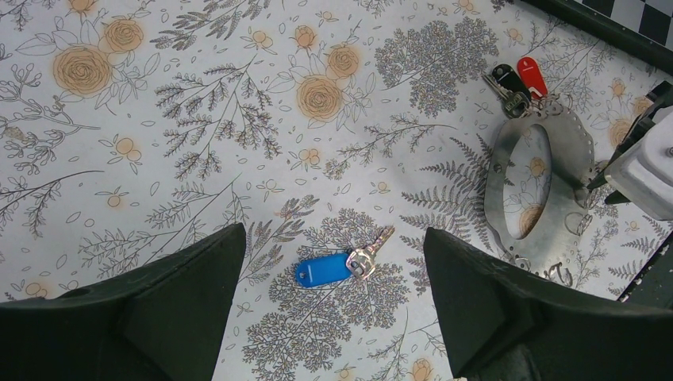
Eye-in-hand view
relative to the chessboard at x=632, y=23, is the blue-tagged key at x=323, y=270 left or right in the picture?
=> Left
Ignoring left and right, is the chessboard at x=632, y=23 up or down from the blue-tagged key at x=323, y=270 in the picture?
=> Up
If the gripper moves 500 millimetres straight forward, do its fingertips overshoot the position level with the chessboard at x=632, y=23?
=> Yes
